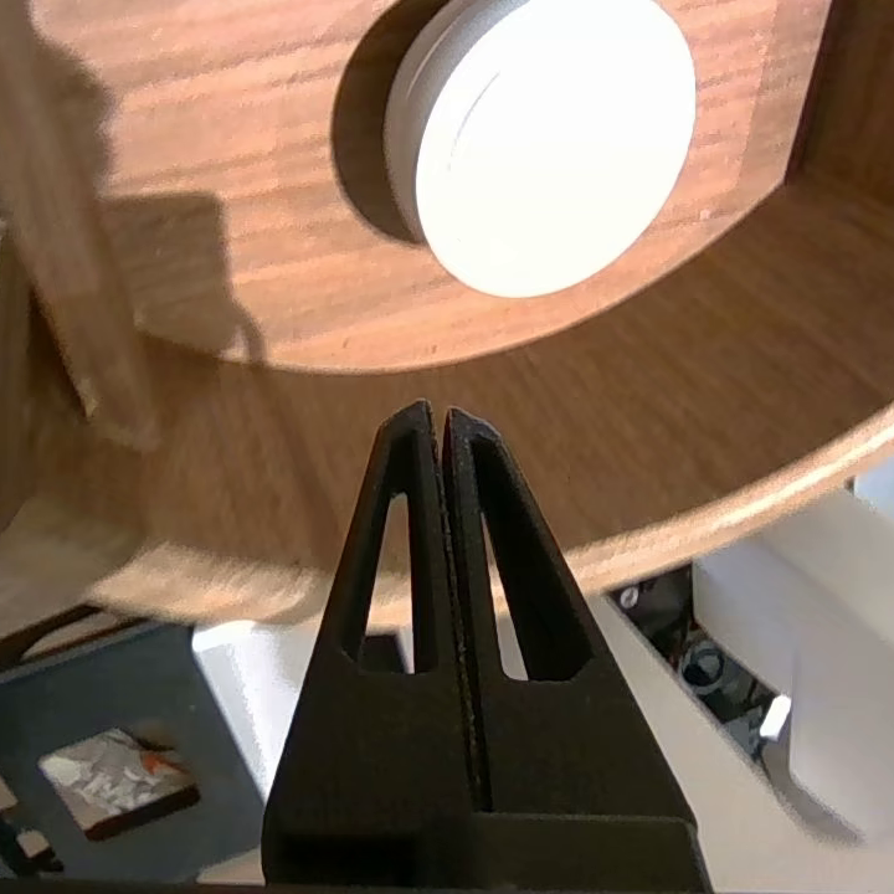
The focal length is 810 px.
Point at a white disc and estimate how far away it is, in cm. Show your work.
Location: (551, 138)
Opposite edges: (384, 149), (688, 149)
Span in pixels = 688 - 384 = 304 px
True span ≈ 8.3 cm
Depth = focal length × true span / span in pixels = 810 × 8.3 / 304 = 22.1 cm
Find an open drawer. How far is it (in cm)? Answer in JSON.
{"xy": [818, 463], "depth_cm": 24.8}
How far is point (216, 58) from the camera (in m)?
0.223
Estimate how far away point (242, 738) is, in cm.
36.2
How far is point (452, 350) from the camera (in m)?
0.313
